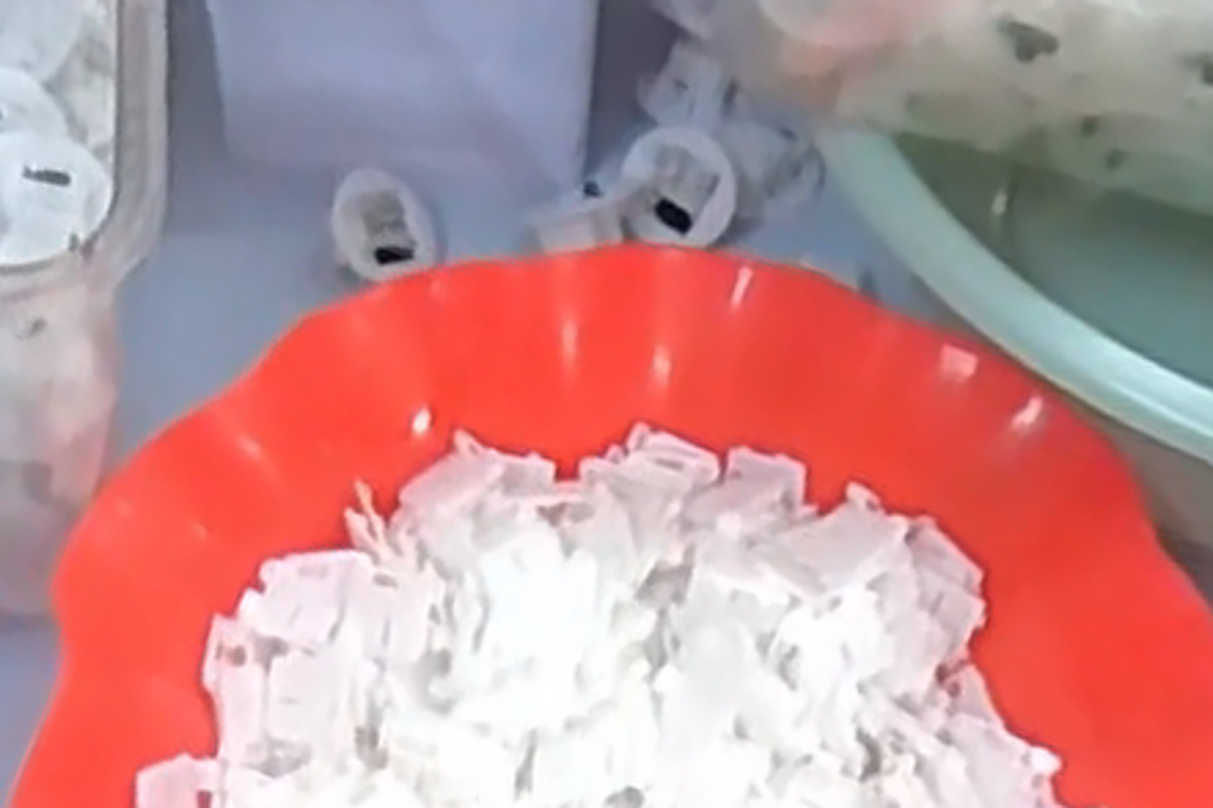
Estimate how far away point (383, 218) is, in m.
0.492
